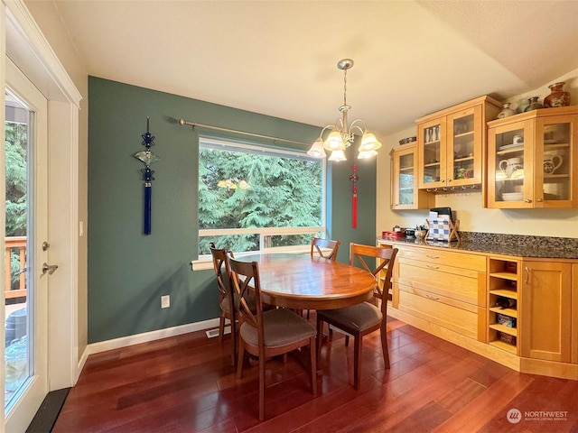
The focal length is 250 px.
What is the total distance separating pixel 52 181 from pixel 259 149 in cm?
194

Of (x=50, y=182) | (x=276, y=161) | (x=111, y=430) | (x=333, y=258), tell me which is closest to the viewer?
(x=111, y=430)

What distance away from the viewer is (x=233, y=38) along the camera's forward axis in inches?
66.8

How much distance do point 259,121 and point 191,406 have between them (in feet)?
8.91

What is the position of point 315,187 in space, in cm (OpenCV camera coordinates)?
(38, -42, 351)

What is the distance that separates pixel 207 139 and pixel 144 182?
81 cm

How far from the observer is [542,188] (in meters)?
2.10

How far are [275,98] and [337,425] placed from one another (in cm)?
272

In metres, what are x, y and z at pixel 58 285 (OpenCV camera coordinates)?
(-1.57, 0.47, 1.67)

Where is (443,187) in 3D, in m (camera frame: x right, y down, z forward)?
(1.75, -0.33, 2.77)

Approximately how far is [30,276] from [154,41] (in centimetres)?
174

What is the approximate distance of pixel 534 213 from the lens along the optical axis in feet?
7.66

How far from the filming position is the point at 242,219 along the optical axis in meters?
2.96

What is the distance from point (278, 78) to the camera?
2168mm

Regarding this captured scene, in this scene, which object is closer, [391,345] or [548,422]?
[548,422]

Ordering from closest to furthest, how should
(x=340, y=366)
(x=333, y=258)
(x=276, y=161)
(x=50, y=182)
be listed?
(x=50, y=182), (x=340, y=366), (x=333, y=258), (x=276, y=161)

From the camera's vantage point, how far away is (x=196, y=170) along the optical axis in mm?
2580

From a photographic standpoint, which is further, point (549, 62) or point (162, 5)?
point (549, 62)

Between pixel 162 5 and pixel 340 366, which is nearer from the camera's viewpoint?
pixel 162 5

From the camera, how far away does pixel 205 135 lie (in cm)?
265

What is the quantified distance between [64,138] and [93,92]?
75 centimetres

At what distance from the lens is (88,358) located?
6.75 feet

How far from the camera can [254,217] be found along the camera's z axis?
3.02 meters
